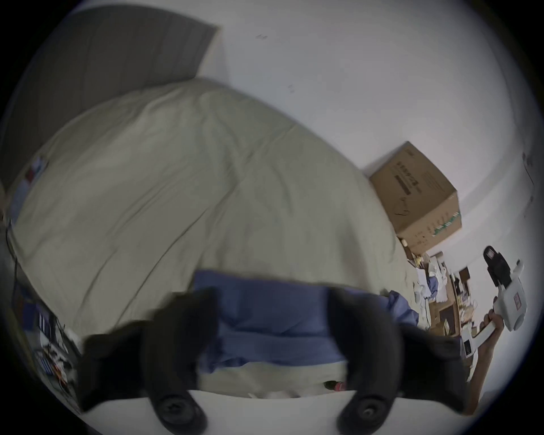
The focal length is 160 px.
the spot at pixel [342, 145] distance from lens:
104.5 cm
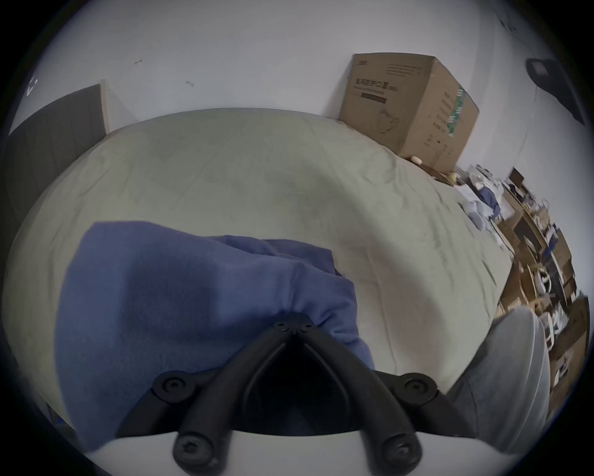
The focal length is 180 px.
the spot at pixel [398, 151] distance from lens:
61.0 cm
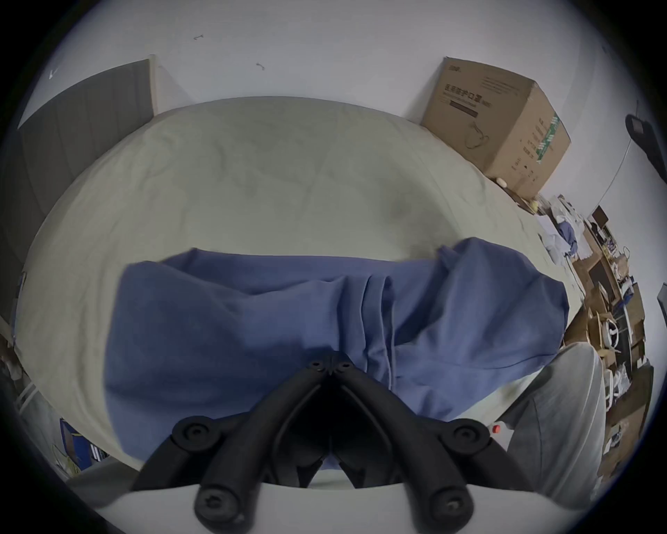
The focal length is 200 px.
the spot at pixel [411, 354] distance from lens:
12.1 cm
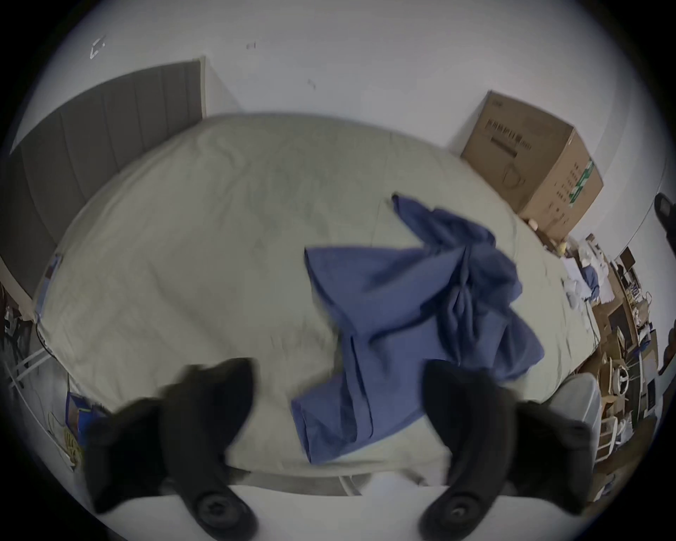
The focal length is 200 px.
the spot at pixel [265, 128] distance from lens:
55.6 cm
